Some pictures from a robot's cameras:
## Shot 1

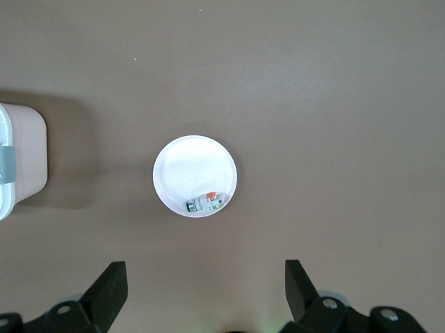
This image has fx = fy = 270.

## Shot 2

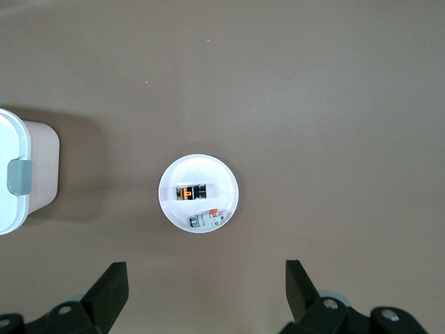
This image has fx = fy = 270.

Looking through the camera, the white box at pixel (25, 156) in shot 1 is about 51.6 cm away.
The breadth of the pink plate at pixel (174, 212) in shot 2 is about 18.4 cm.
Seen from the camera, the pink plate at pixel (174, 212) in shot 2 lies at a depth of 63.5 cm.
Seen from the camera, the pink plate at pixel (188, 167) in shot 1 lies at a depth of 59.8 cm.
